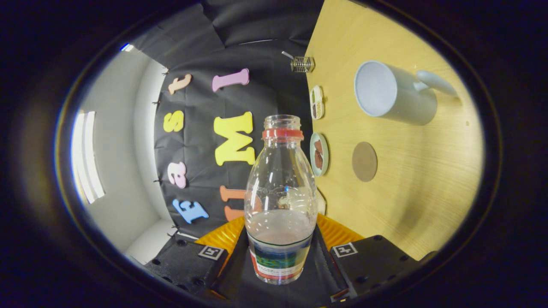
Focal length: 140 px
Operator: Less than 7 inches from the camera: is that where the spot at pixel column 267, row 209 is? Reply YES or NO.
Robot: YES
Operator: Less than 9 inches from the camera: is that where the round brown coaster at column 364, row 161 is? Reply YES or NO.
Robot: NO
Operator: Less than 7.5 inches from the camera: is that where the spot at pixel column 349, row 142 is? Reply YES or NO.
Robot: NO
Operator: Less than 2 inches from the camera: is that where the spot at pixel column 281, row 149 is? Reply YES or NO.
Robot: NO
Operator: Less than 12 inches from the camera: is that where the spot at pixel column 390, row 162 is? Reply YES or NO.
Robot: YES
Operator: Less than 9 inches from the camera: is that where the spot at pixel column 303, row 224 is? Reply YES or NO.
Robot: YES
